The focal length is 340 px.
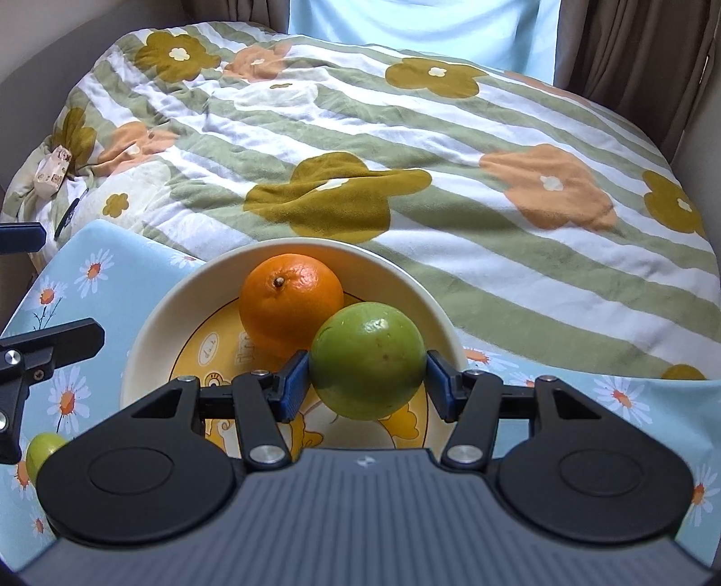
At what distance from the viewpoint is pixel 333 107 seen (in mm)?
715

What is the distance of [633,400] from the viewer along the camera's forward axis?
18.4 centimetres

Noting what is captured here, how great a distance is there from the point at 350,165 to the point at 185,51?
0.873m

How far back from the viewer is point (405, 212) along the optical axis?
496mm

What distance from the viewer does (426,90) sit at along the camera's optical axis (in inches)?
29.05

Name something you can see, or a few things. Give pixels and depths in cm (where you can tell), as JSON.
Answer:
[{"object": "cream bowl", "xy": [149, 329], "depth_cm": 17.9}, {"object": "small green fruit", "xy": [43, 453]}, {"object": "orange", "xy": [289, 302], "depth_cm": 16.8}, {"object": "flowered striped quilt", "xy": [406, 149], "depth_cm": 61.5}, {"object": "green round fruit", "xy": [367, 361], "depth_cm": 11.4}]

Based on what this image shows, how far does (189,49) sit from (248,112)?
0.532 metres

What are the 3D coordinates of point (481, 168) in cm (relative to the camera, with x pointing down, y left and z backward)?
(-20.3, -21.7, -57.7)

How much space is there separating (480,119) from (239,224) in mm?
565

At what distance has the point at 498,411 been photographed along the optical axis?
2.92 inches

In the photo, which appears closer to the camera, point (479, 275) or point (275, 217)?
point (479, 275)

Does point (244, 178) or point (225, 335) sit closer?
point (225, 335)

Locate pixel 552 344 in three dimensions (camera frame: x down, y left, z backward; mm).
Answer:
(86, -245, -383)

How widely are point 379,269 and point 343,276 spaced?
2.4 centimetres

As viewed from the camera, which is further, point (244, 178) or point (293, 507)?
point (244, 178)

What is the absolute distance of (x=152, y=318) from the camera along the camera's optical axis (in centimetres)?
18.2

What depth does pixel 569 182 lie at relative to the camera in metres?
0.548

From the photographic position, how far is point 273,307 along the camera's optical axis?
6.63 inches
